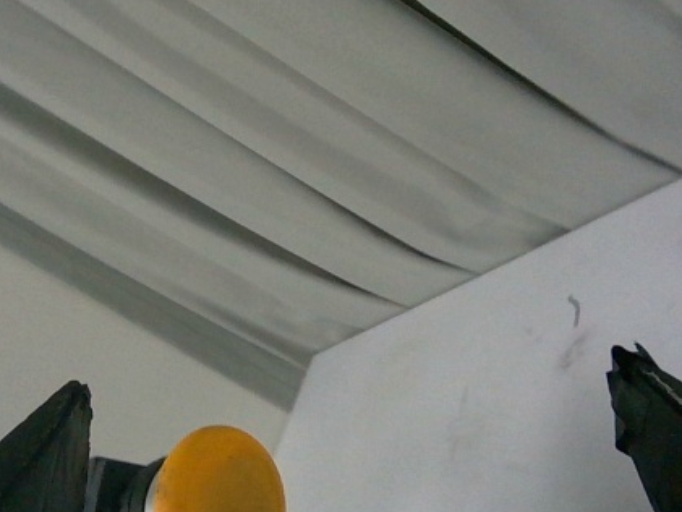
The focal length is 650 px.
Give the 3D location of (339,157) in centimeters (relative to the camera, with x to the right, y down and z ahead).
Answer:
(-0.2, -8.4, 55.2)

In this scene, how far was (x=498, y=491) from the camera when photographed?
48.8 cm

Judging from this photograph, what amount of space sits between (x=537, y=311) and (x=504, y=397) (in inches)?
3.06

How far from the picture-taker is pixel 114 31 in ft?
1.579

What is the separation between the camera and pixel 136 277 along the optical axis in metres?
0.861

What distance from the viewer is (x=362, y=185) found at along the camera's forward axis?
57.7 cm

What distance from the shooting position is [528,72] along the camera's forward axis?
1.361ft

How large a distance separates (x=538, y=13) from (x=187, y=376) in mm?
666

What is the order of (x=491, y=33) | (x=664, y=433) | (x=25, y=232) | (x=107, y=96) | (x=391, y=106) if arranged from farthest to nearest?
(x=25, y=232) → (x=107, y=96) → (x=391, y=106) → (x=491, y=33) → (x=664, y=433)

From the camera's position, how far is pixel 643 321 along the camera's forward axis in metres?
0.455

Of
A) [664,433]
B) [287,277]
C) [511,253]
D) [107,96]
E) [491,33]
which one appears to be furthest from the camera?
[287,277]

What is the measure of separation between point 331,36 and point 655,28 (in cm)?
19.2

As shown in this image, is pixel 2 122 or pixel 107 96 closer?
pixel 107 96

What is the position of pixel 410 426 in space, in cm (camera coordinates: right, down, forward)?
(6.5, 16.4, 63.2)

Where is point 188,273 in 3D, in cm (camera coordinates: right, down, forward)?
(-19.5, 2.2, 81.0)

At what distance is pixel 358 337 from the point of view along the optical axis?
83.9 cm

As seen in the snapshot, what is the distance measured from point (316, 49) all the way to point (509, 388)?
308 millimetres

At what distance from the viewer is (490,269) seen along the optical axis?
2.142 feet

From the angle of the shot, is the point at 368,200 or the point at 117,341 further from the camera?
the point at 117,341

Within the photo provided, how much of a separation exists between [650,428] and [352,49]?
1.239 ft

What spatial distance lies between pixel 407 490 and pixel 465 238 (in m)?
0.233

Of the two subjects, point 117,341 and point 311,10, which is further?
point 117,341

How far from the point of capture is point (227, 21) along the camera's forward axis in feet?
1.430
